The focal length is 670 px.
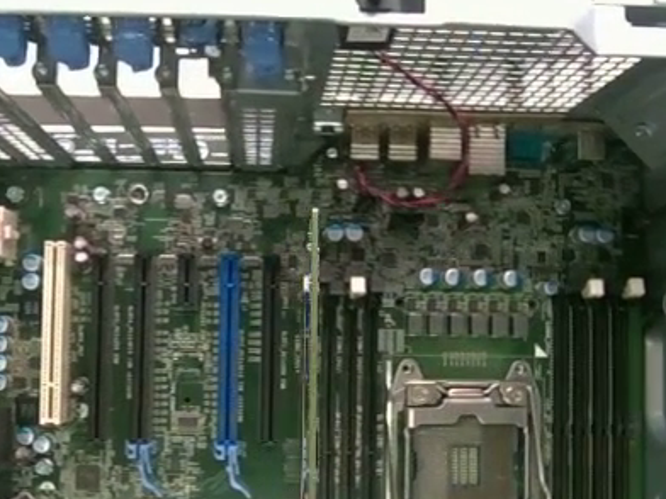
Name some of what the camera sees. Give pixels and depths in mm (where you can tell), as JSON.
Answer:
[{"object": "empty CPU socket", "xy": [468, 455], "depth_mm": 325}, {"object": "ram", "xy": [315, 355]}]

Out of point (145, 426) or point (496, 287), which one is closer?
point (145, 426)

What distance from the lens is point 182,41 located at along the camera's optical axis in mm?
221

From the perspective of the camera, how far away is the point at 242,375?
0.320 meters

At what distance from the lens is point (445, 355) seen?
332mm

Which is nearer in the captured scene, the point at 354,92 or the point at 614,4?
the point at 614,4

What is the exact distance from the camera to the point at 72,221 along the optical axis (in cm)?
31.9

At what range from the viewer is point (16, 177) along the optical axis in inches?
12.59

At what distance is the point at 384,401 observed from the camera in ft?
1.062

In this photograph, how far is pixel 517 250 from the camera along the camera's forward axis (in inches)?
13.52

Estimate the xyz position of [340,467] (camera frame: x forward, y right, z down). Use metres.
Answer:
(0.317, 0.004, 0.106)

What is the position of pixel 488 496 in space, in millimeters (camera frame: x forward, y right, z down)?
(323, 76, 121)

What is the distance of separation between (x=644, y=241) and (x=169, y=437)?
0.840 feet

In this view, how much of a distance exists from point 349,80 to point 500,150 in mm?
85

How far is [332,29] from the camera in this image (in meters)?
0.225

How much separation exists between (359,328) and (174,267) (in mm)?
95

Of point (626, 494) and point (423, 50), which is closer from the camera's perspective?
point (423, 50)

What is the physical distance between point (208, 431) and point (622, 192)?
0.788 ft
